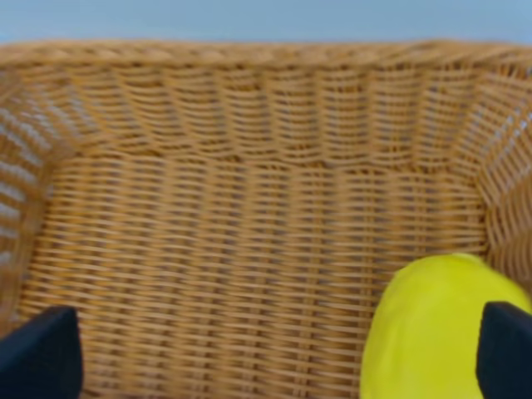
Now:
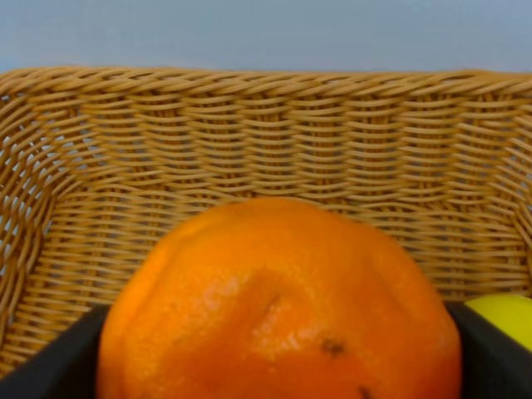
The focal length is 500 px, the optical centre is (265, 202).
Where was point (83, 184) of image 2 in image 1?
[78, 150]
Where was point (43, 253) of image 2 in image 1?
[47, 215]
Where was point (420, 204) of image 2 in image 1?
[390, 167]
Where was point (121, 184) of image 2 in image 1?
[114, 150]
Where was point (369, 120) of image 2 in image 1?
[340, 90]
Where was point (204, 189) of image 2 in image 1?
[191, 155]
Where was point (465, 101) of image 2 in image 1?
[429, 71]
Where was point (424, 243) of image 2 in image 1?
[392, 203]
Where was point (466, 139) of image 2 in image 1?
[431, 105]
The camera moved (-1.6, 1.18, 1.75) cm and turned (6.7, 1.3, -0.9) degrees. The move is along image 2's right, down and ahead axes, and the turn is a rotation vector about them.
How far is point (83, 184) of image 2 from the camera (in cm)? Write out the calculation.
Same point in image 1: (78, 150)
Lens distortion: small
Without the rotation = (78, 150) rotated by (-6.7, -1.3, 0.9) degrees = (66, 205)
Disparity in y = 205 - 184 = 21 px
Pixels from centre = 205 - 202 = 3 px
Depth = (focal length × move down - pixels from centre × move ahead) / disparity = (500 × 1.18 - 3 × 1.75) / 21 = (590 - 5.25) / 21 = 584.75 / 21 = 27.8 cm
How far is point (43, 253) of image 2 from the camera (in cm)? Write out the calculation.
Same point in image 1: (47, 215)
Lens distortion: small
Without the rotation = (47, 215) rotated by (-6.7, -1.3, 0.9) degrees = (31, 271)
Disparity in y = 271 - 253 = 18 px
Pixels from centre = 271 - 202 = 69 px
Depth = (focal length × move down - pixels from centre × move ahead) / disparity = (500 × 1.18 - 69 × 1.75) / 18 = (590 - 120.75) / 18 = 469.25 / 18 = 26.1 cm
